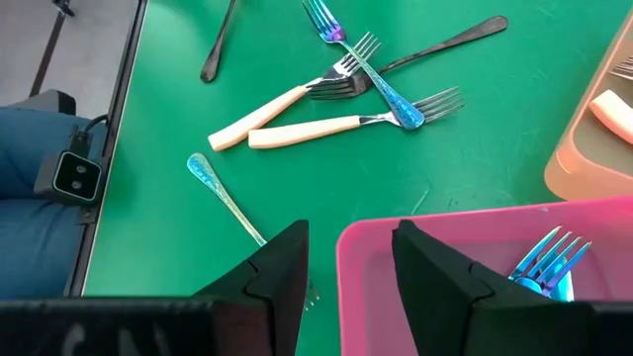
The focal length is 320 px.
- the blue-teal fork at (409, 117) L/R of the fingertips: right
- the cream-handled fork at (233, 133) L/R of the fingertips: left
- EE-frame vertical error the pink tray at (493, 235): down by 6.3 cm
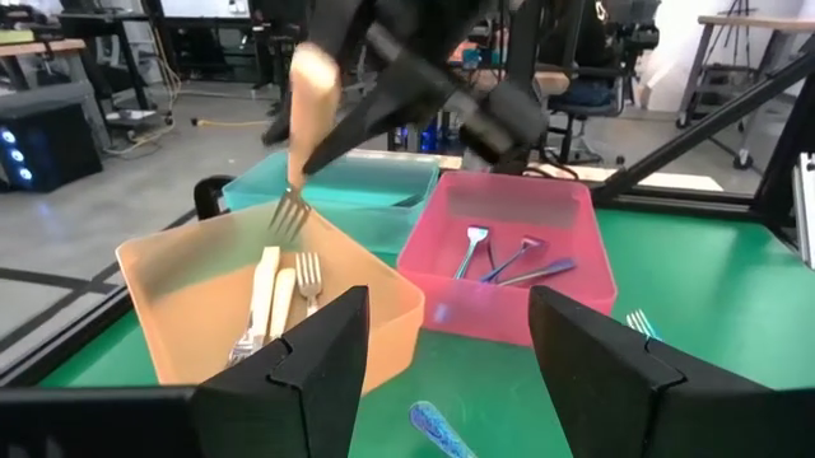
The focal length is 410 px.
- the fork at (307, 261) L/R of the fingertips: left
